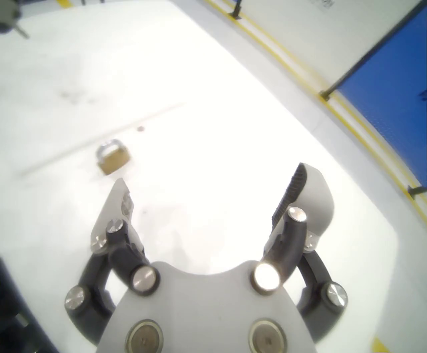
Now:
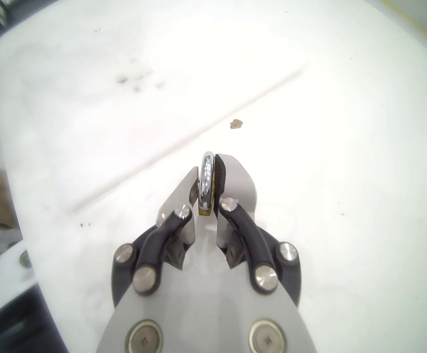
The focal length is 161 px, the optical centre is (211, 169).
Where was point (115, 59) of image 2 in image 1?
[59, 80]
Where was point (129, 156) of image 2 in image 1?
[65, 144]
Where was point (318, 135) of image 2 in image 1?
[189, 138]
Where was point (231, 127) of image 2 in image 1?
[138, 130]
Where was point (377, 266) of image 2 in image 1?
[216, 204]
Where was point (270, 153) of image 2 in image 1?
[160, 146]
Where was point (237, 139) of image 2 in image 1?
[141, 137]
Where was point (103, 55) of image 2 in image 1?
[49, 76]
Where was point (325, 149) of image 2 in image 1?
[192, 145]
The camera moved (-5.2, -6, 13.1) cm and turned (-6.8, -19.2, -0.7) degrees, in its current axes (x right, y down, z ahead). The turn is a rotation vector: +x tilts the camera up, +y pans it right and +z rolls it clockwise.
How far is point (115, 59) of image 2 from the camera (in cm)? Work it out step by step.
Match in image 1: (59, 80)
Lens distortion: too large to triangulate
Depth ≈ 20.1 cm
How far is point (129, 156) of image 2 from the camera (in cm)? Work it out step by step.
Match in image 1: (65, 144)
Lens distortion: too large to triangulate
Depth ≈ 16.4 cm
